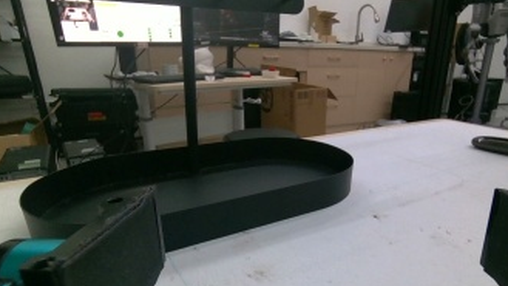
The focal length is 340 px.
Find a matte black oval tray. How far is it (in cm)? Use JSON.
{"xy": [264, 180], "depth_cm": 37.8}
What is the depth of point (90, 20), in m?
1.388
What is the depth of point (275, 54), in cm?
261.2
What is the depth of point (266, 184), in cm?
36.5
